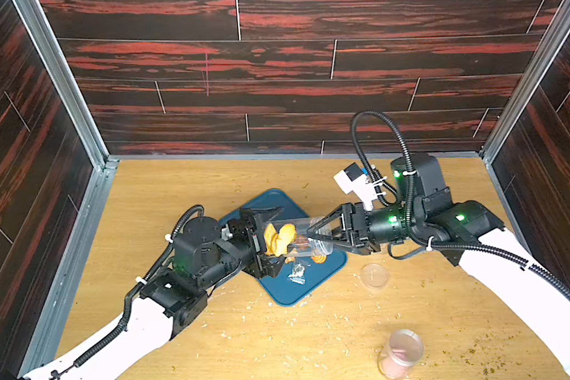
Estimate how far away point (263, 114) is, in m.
1.132
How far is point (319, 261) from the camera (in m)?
0.989
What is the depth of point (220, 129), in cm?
117.7
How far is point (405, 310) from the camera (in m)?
0.917
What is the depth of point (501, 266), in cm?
48.8
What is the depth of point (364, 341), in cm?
88.3
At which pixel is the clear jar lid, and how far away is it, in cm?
(374, 275), 97.3 cm
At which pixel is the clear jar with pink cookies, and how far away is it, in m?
(404, 348), 0.825 m
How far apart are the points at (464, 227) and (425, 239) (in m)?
0.052
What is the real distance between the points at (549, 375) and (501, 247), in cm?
53.4
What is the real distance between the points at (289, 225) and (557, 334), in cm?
41.2
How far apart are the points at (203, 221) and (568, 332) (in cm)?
46.9
